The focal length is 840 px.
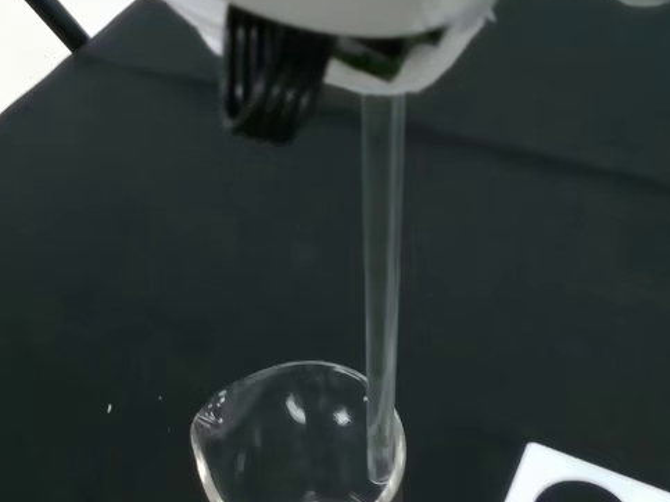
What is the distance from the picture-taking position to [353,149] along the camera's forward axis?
0.529 m

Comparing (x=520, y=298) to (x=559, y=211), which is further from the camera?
(x=559, y=211)

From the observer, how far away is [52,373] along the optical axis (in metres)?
0.425

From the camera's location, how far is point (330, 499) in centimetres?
33.5

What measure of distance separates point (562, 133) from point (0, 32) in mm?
1856

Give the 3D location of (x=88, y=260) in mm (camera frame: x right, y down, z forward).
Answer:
(-141, 5, 480)

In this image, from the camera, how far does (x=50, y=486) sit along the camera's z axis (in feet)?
1.252

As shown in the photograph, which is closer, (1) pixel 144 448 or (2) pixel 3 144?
(1) pixel 144 448

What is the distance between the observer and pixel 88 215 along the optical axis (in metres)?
0.506

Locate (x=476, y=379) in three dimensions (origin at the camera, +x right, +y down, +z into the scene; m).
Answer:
(0.067, 0.061, 0.403)

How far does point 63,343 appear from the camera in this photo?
43.8 centimetres

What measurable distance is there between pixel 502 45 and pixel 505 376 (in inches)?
11.00

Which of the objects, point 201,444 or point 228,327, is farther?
point 228,327

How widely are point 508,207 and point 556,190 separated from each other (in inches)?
1.21

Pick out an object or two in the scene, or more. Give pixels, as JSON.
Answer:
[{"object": "small clear glass beaker", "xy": [300, 477]}, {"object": "long glass rod", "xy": [379, 301]}]

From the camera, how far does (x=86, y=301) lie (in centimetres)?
45.8

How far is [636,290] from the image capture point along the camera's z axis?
0.434 m

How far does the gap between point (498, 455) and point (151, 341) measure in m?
0.181
